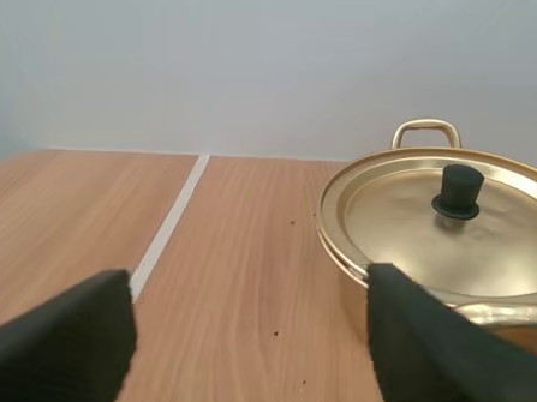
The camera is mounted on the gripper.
> Is the black knob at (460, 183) slimmer than 9.3 millimeters?
no
> Which way sideways should the lid move so that it sits halfway across the photo horizontally?
left
> From the lid at (484, 229) to the black knob at (460, 183): what is the 3D move in camera-relative left/right, up/down and forward/back? Use millimeters.
16 millimeters to the left, then 27 millimeters up, then 5 millimeters back
